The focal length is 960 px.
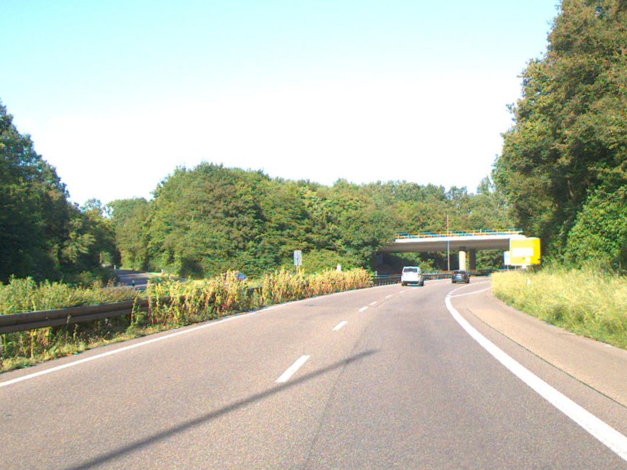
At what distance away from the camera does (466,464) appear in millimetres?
7600

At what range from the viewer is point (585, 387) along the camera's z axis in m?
12.7

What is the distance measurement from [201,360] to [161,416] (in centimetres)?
628

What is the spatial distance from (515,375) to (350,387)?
9.59 ft

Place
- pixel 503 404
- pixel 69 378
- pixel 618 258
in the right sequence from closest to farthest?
pixel 503 404 < pixel 69 378 < pixel 618 258

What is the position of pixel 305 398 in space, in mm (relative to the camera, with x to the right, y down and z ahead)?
(-89, 1889, 11611)

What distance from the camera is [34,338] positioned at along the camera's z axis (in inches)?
706

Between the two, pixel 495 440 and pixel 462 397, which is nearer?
pixel 495 440

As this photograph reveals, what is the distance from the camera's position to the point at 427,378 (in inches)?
537

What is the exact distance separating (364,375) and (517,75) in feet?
157

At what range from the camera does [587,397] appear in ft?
37.9

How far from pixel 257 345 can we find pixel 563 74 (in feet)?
108

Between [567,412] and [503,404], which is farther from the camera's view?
[503,404]

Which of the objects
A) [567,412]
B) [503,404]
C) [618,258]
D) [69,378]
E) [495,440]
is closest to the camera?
[495,440]

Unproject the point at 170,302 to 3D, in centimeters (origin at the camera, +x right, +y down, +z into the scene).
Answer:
(-396, 179, 2712)

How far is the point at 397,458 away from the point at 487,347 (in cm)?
1181

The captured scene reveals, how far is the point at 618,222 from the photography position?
3919cm

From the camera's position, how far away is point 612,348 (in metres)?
18.8

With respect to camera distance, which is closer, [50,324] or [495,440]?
[495,440]

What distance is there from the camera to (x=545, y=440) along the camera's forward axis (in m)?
8.70

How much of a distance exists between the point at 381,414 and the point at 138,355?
8.10 metres

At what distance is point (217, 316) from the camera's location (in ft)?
100

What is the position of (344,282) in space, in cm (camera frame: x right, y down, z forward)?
(212, 311, 6557)
